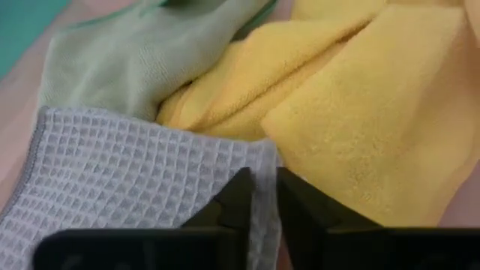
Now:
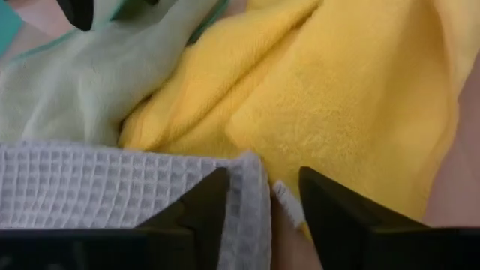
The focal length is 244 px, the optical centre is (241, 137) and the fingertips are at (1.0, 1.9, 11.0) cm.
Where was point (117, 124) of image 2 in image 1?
[157, 103]
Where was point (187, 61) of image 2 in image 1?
[233, 56]
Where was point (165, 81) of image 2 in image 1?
[205, 72]
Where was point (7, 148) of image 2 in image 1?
[56, 110]
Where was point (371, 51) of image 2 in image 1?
[410, 74]
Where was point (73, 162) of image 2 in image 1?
[109, 130]
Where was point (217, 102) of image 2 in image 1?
[256, 97]
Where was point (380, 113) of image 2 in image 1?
[408, 131]
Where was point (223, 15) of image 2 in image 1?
[270, 17]
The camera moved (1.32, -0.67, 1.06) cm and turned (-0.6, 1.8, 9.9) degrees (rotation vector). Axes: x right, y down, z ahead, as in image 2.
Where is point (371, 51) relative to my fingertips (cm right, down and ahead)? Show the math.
Same point in image 1: (410, 74)
Lens distortion: small, but the point shifts too little to triangulate reliably
Estimated depth ≈ 11.1 cm
Right of the camera = (x - centre x) * depth / focal length = (371 - 241) * 11.1 / 244 = 5.9 cm
Down from the camera = (y - centre y) * depth / focal length = (51 - 137) * 11.1 / 244 = -3.9 cm
From the fingertips = (right, down, depth) - fingertips = (5.9, -3.9, 11.1) - (1.0, 1.9, 11.0) = (4.9, -5.8, 0.1) cm
Would the fingertips close on that exact spot? no
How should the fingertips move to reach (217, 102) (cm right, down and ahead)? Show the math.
Same point in image 1: (256, 97)
Lens distortion: small
With the camera's turn undone = (256, 97) rotated by (0.6, -1.8, -9.9) degrees = (241, 93)
Disparity in x = 241 - 217 = 24 px
Pixels from centre = 241 - 241 = 0 px
Depth = (focal length * move right - pixels from centre * move ahead) / disparity = (244 * 1.32 - 0 * 1.06) / 24 = (322.08 - 0) / 24 = 322.08 / 24 = 13.4 cm
Right of the camera = (x - centre x) * depth / focal length = (217 - 241) * 13.4 / 244 = -1.3 cm
Down from the camera = (y - centre y) * depth / focal length = (102 - 137) * 13.4 / 244 = -1.9 cm
From the fingertips = (right, down, depth) - fingertips = (-1.3, -1.9, 13.4) - (1.0, 1.9, 11.0) = (-2.3, -3.8, 2.4) cm
Would the fingertips close on that exact spot? no
